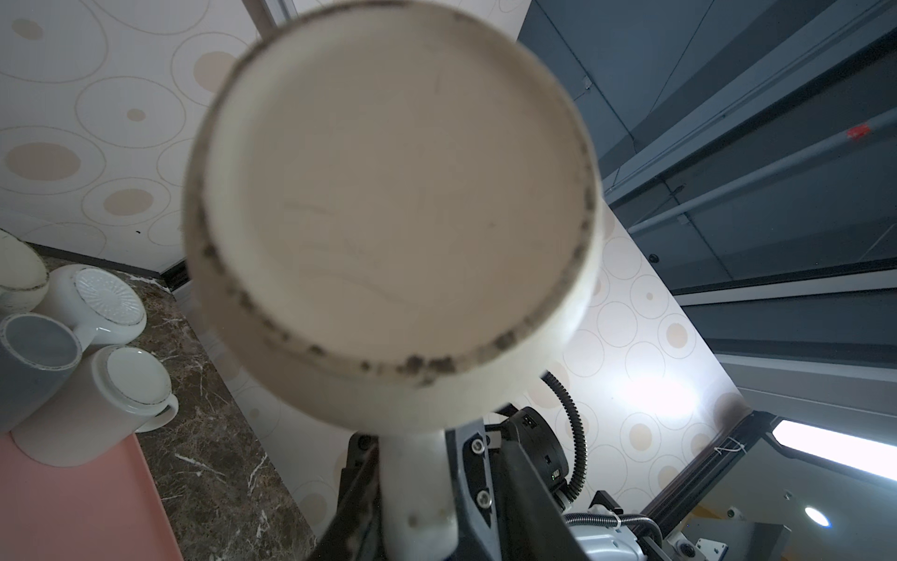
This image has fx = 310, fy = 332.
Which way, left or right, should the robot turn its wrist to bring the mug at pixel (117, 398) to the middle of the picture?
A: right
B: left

B

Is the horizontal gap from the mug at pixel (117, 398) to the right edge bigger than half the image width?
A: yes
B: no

A

